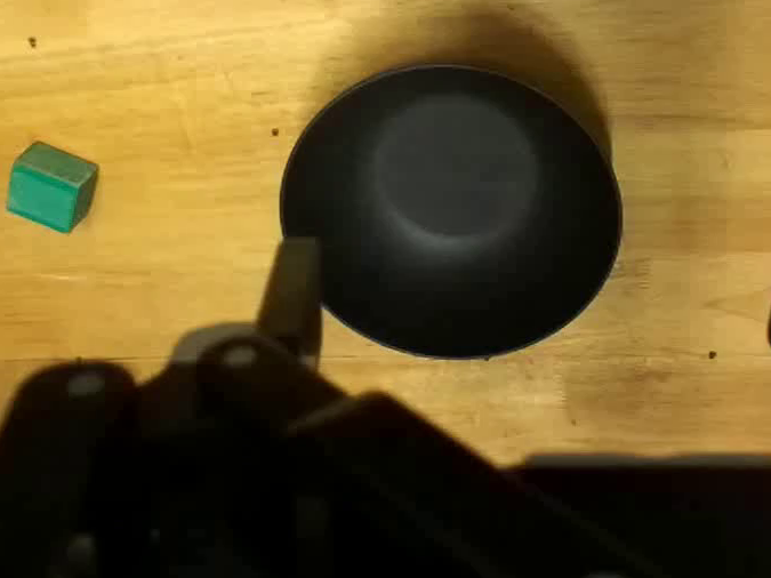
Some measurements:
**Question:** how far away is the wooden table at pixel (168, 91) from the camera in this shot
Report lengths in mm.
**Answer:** around 497 millimeters

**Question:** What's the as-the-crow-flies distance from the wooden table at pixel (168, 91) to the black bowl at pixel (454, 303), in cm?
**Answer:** around 21.2 centimeters

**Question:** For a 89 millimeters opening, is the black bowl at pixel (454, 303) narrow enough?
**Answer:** nope

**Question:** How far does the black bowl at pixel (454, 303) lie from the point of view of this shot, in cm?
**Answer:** around 50.5 centimeters

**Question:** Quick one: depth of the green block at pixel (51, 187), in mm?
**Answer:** around 506 millimeters

